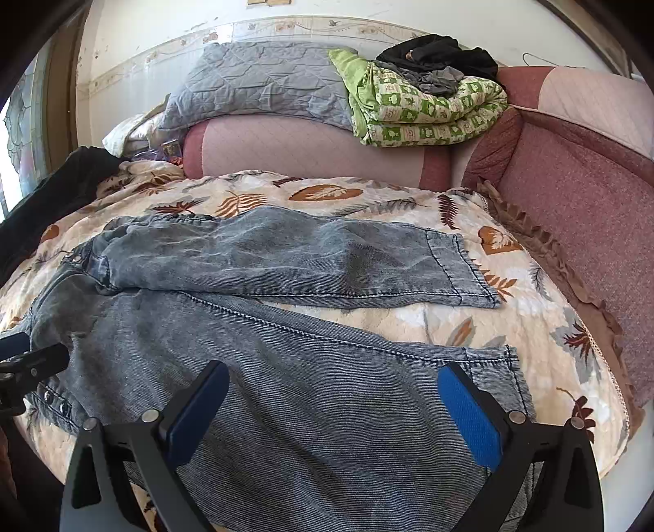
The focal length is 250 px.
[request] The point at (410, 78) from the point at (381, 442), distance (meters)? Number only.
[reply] 0.734
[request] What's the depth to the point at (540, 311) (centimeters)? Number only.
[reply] 26.5
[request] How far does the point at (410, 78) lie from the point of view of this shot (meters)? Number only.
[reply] 0.454
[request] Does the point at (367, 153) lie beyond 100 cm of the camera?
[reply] No.
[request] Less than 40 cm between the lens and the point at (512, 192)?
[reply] No.
